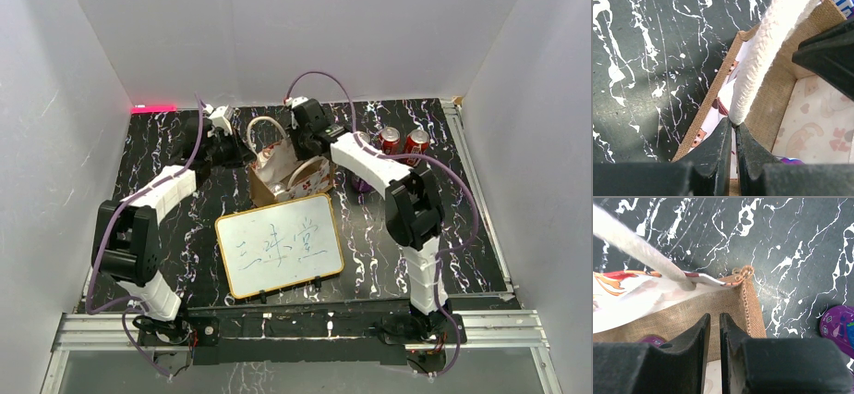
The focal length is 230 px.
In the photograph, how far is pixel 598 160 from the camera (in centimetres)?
23.0

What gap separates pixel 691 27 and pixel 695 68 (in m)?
0.055

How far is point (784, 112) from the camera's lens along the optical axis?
1.128ft

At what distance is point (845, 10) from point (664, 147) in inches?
12.37

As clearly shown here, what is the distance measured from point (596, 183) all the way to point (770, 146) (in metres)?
0.315

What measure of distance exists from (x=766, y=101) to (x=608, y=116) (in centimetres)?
20.8

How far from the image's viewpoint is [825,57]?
0.639ft

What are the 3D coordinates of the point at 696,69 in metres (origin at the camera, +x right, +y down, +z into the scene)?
(-0.034, -0.036, 0.292)

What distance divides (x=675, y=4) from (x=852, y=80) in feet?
0.741

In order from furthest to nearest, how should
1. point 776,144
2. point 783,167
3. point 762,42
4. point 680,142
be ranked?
point 776,144 → point 680,142 → point 762,42 → point 783,167

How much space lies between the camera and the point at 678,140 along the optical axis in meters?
0.270

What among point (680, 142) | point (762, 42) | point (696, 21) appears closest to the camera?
point (762, 42)

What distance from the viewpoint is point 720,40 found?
313 millimetres

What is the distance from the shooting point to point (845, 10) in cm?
31.8

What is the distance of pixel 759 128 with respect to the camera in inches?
12.86

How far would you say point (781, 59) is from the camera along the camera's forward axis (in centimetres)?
32.2

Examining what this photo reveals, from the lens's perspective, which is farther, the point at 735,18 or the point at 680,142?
the point at 735,18

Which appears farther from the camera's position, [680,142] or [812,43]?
[680,142]

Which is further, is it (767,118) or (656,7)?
(767,118)

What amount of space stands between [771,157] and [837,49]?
0.450 feet

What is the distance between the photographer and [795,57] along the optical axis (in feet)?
0.714

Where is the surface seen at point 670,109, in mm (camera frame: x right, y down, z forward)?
(-62, 14, 270)

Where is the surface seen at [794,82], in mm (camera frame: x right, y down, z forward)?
(112, -25, 347)
